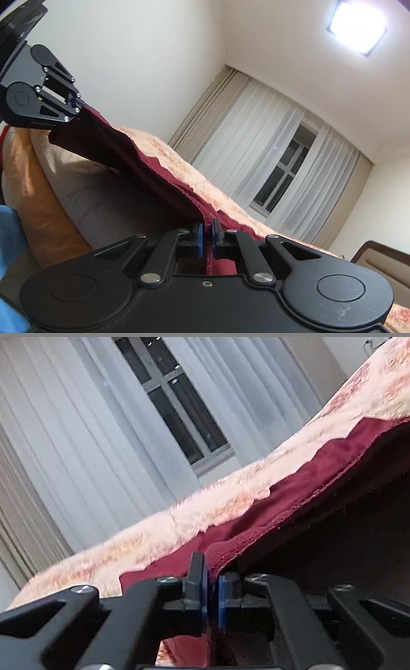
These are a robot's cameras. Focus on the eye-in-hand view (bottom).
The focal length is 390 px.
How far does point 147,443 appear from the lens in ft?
9.557

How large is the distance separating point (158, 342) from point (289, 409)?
151.2 centimetres

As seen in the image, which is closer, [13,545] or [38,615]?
[38,615]

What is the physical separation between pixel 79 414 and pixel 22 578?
133.5 centimetres

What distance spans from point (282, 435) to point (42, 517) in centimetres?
197.4

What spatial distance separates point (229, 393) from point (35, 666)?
120.62 inches

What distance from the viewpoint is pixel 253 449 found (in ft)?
9.904

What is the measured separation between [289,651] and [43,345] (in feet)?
10.637

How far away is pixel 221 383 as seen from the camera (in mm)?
2973

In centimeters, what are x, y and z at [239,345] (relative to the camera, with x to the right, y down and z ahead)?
(27.9, -127.6, 297.8)

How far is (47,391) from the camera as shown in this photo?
2778mm

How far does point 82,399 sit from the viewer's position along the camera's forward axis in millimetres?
2823

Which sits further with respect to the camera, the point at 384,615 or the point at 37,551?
the point at 37,551

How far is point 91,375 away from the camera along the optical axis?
2.827m

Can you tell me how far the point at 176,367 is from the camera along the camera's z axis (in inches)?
142.60

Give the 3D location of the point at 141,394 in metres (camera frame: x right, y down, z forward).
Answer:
(-0.495, -0.833, 2.897)

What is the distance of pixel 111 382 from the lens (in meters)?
2.855

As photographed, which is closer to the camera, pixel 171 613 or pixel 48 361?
pixel 171 613

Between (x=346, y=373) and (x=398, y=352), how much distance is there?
7.371 ft

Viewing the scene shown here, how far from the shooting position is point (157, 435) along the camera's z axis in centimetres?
292.4

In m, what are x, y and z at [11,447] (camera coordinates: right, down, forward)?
(-1.513, -0.411, 2.749)
